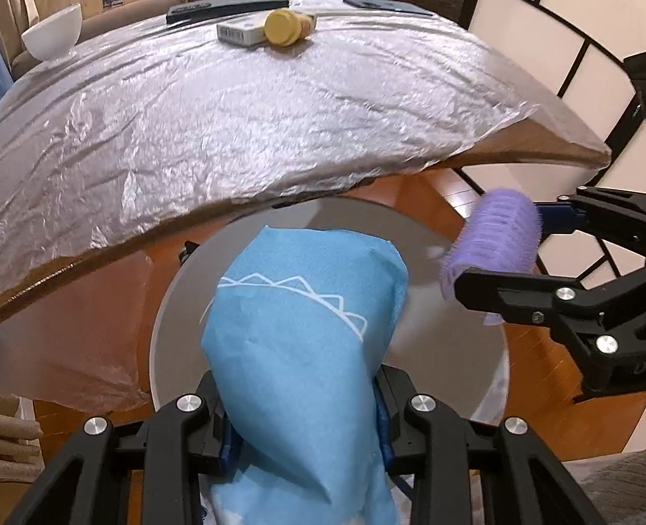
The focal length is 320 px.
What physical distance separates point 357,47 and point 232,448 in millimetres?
318

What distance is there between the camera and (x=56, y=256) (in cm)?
11.2

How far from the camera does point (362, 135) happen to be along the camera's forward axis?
17.1cm

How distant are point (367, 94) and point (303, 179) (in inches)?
4.01

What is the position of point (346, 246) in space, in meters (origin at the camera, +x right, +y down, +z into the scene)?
(0.007, -0.005, 0.093)

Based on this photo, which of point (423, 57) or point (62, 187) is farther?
point (423, 57)

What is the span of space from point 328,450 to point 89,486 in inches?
2.12

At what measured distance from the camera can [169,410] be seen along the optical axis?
0.069 meters

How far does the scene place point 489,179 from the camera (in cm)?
110.7

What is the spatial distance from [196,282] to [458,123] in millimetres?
228

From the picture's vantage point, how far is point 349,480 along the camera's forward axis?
57 mm

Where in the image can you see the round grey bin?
(461, 382)

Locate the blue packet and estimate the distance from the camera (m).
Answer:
(302, 345), 0.071 m

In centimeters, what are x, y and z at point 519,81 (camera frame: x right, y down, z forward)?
(24.6, -22.4, 28.8)

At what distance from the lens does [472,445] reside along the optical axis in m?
0.063

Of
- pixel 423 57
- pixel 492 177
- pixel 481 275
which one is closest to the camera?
pixel 481 275

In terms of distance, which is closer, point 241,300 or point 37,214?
point 241,300

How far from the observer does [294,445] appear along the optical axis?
60 millimetres

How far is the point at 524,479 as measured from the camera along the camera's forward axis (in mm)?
46
